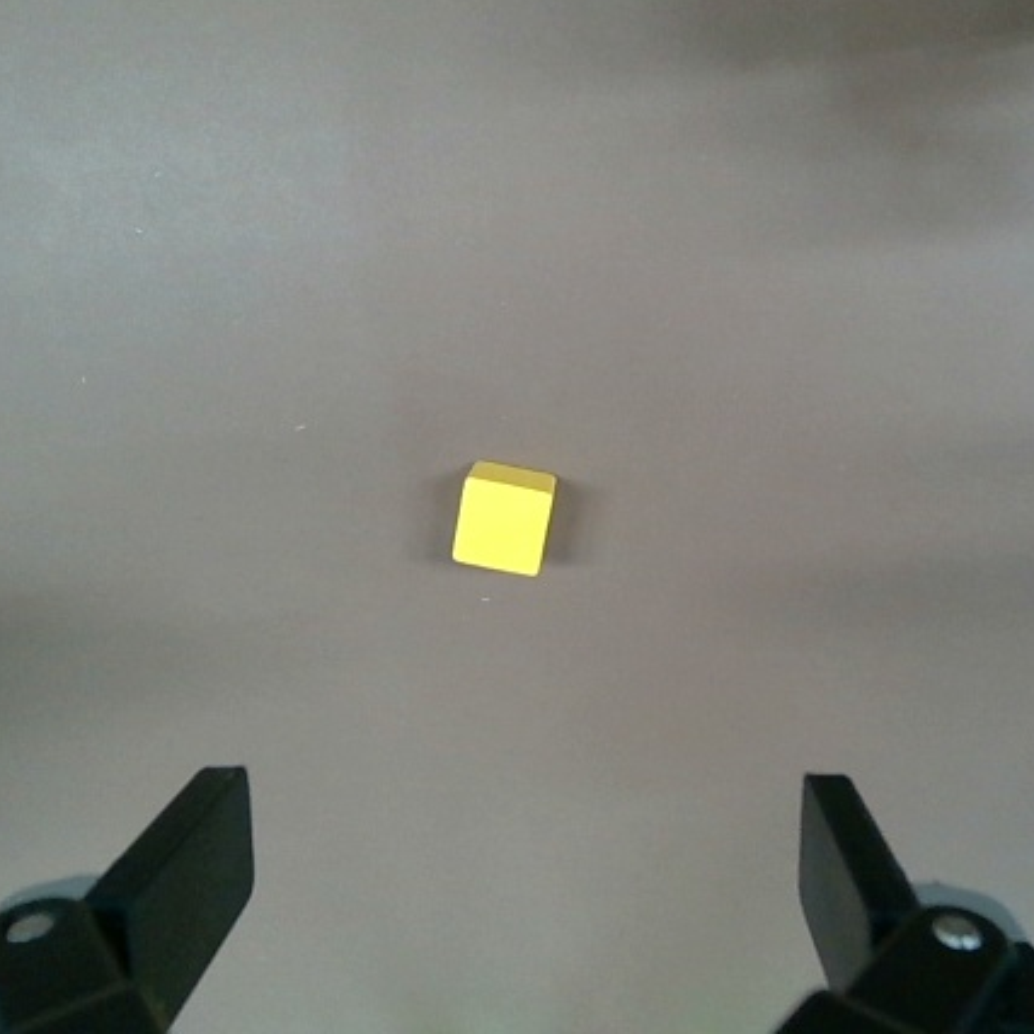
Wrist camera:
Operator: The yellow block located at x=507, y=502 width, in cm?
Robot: About 4.8 centimetres, judging by the image.
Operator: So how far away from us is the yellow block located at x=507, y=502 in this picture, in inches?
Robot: About 20.6 inches.
